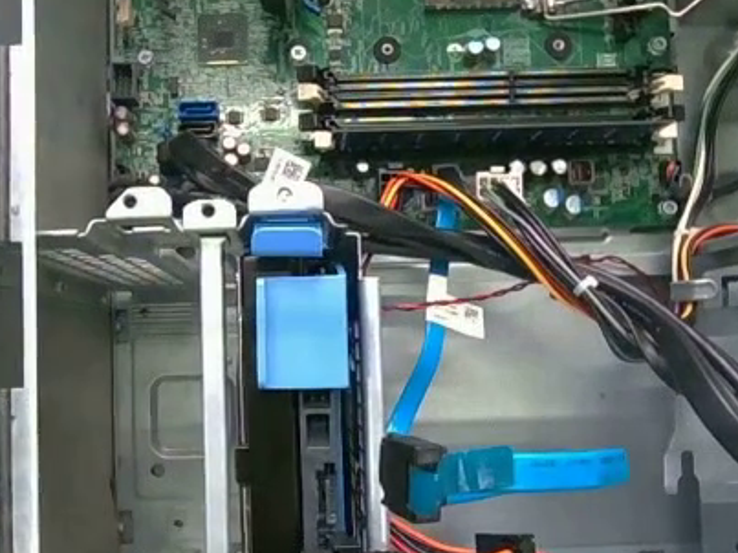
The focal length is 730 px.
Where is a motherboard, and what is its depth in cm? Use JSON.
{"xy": [337, 13], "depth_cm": 32.3}
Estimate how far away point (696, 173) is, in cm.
31.4
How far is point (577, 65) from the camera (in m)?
0.32
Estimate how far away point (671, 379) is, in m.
0.24
